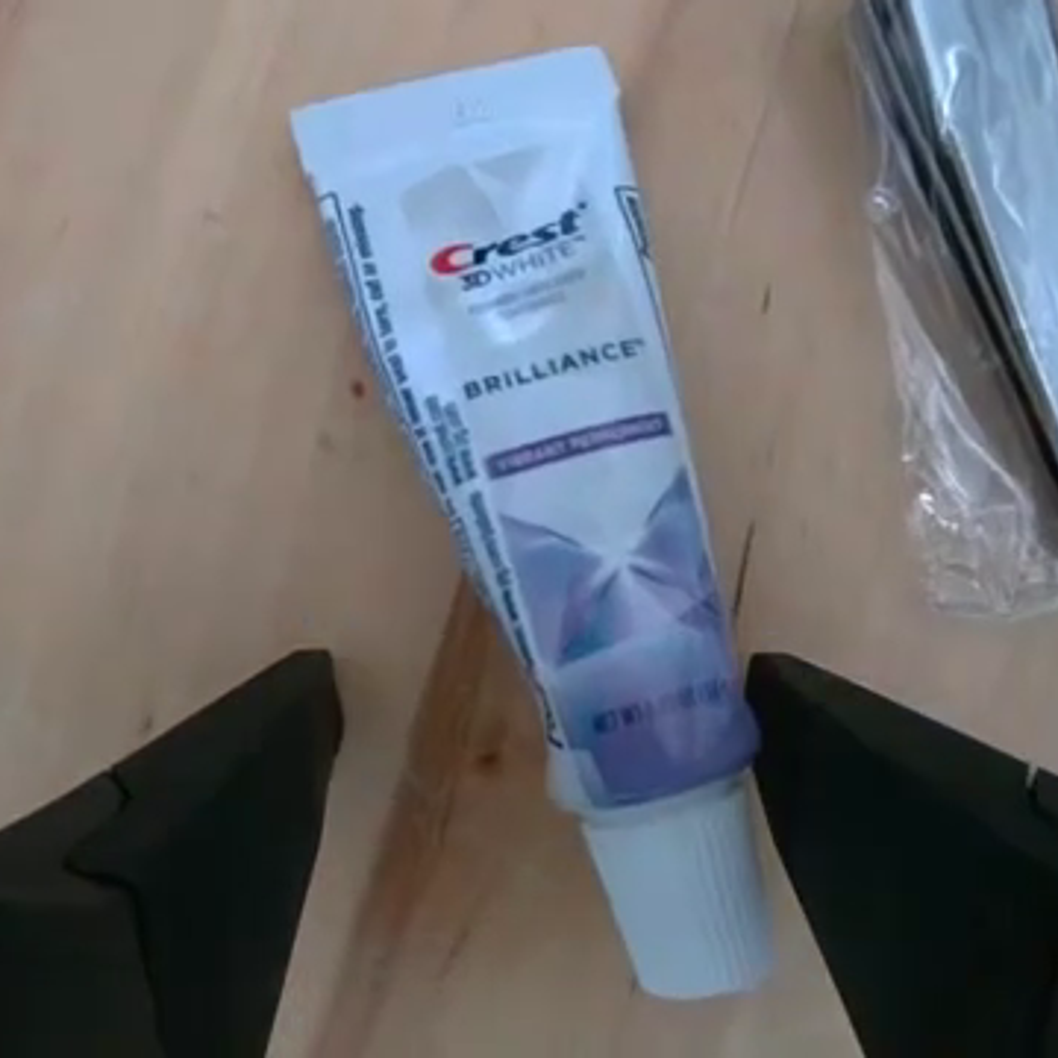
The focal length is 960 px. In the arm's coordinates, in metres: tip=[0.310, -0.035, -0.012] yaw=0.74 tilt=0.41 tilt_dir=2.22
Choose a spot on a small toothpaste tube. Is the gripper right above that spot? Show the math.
Small toothpaste tube: at (553, 559)
Going straight down, the gripper lands at: (545, 703)
Error right in the picture ≈ -0.001 m
Error up in the picture ≈ 0.016 m
Picture right, in the arm's axes = (cos(yaw), sin(yaw)) = (cos(0.74), sin(0.74)) = (0.738, 0.674)
Picture up, in the arm's axes = (-sin(yaw), cos(yaw)) = (-0.674, 0.738)
Move = error right × picture right + error up × picture up = -0.001 × (0.738, 0.674) + 0.016 × (-0.674, 0.738) = (-0.012, 0.011) m
New position = tip + move = (0.310, -0.035) + (-0.012, 0.011) = (0.298, -0.024) m
Length of the move = √((-0.012)² + 0.011²) = 0.016 m
Lined up (within 0.02 m)? 0.016 < 0.02, so yes
